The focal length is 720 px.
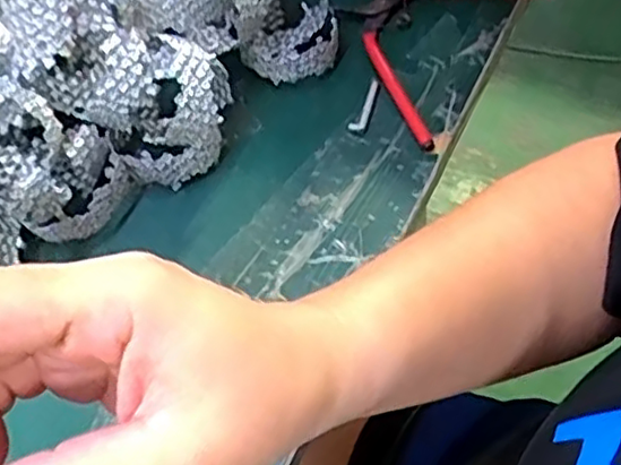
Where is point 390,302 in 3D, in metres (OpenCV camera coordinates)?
(0.027, 0.024, 0.243)

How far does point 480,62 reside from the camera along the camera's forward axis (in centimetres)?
44.9

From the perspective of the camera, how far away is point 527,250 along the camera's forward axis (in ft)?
0.919

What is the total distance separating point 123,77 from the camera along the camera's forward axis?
0.394m

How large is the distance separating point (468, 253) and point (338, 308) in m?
0.067

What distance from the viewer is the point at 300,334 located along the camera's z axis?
0.216 m

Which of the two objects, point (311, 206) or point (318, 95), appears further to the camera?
point (318, 95)

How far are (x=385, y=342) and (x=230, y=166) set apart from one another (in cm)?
22.8

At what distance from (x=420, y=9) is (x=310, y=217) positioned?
17.3 cm

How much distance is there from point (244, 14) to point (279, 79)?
0.048 metres

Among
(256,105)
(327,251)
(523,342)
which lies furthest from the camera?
(256,105)

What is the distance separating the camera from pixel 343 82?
0.458 m

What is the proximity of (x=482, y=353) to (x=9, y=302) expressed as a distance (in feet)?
0.581

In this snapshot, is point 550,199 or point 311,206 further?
point 311,206

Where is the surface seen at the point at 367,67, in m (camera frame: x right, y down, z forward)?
(0.036, -0.105, 0.458)

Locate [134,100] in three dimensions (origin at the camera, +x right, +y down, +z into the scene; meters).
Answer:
(-0.095, -0.072, 0.400)

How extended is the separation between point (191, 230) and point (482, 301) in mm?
203

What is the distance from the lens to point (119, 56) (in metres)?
0.393

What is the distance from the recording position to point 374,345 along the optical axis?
0.231 meters

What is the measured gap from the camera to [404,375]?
240 mm

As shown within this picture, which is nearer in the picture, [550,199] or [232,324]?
[232,324]

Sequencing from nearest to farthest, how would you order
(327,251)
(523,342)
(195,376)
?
1. (195,376)
2. (523,342)
3. (327,251)

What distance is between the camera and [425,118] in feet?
1.427
